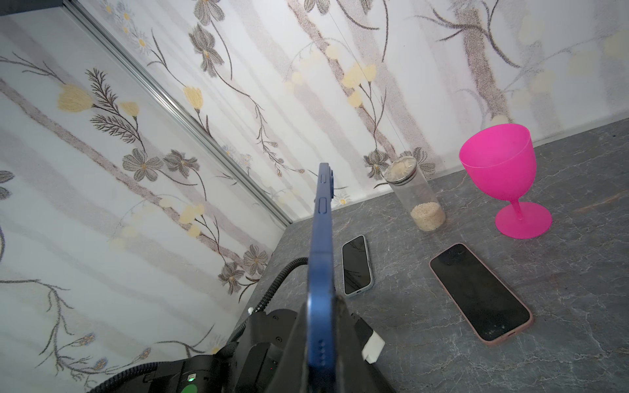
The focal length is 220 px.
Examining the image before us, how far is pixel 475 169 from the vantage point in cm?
31.4

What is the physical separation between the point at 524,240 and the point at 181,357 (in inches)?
34.08

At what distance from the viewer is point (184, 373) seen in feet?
0.787

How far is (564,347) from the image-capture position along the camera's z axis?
260 millimetres

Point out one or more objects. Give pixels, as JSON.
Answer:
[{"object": "blue phone", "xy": [321, 238]}]

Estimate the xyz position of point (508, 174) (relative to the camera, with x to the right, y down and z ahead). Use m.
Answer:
(0.248, -0.017, 0.297)

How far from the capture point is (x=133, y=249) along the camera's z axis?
621 millimetres

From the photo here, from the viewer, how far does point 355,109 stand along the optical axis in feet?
1.980

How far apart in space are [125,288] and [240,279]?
12.71 inches

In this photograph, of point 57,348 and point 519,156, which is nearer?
point 519,156

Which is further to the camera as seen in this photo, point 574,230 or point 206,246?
point 206,246

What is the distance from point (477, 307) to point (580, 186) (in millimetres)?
256

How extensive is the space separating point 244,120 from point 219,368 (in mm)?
649

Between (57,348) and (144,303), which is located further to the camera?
(144,303)

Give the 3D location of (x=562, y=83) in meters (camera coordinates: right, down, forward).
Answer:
(0.464, -0.191, 0.428)

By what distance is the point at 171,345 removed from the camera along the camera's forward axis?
62.6 cm

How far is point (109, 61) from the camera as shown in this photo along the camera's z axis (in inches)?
26.89

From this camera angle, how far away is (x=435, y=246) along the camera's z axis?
1.505 feet
